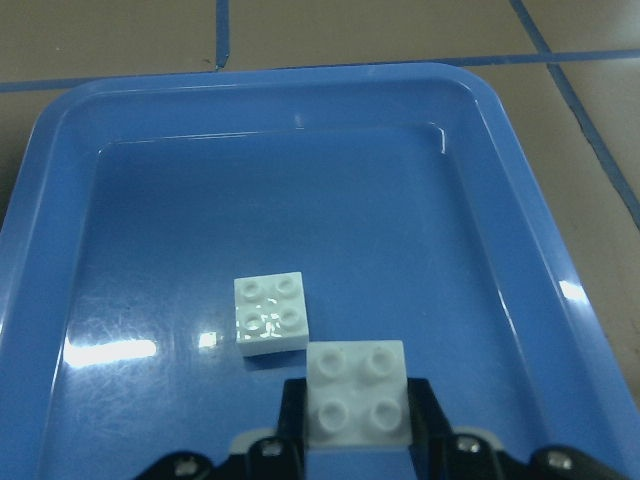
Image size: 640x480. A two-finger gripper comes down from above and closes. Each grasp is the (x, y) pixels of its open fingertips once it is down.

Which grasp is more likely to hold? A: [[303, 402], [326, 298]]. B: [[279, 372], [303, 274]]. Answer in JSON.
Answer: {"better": "B", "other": "slips"}

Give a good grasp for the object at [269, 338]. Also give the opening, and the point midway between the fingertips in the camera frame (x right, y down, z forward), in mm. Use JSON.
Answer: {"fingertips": [[215, 326], [328, 312]], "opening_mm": 54, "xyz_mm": [-24, 38, 224]}

